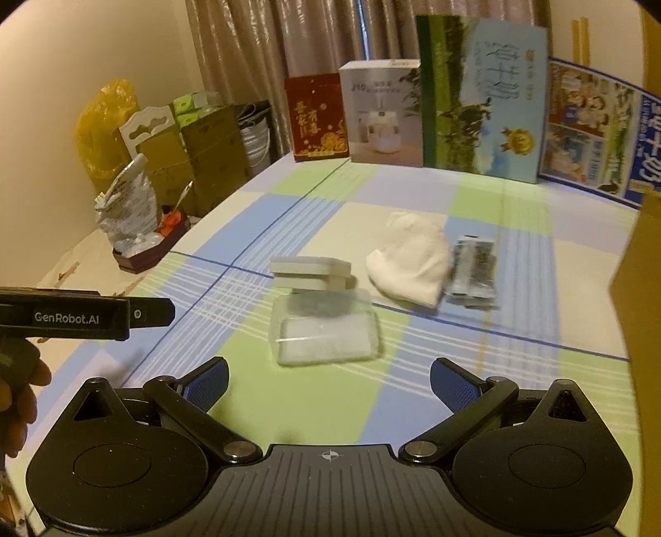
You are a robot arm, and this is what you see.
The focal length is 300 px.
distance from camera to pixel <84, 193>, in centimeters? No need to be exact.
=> 116 centimeters
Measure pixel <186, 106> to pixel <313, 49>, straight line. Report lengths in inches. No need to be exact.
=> 25 inches
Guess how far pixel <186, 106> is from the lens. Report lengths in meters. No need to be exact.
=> 1.10 meters
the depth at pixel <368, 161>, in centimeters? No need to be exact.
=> 52 centimeters
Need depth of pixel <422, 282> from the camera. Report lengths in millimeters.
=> 267 millimeters
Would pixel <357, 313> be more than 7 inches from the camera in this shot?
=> yes
